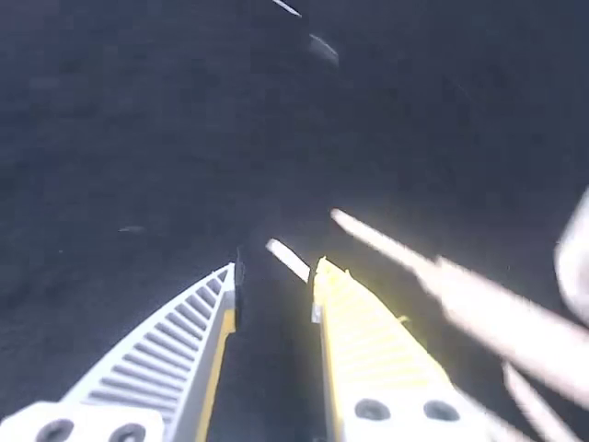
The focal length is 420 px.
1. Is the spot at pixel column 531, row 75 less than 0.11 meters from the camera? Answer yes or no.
No
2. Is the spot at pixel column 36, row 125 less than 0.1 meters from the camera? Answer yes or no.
No
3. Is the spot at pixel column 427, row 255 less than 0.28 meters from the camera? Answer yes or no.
Yes
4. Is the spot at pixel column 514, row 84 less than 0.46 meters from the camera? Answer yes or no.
Yes
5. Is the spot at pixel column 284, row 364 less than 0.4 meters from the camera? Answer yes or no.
Yes
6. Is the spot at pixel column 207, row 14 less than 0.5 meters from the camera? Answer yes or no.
Yes
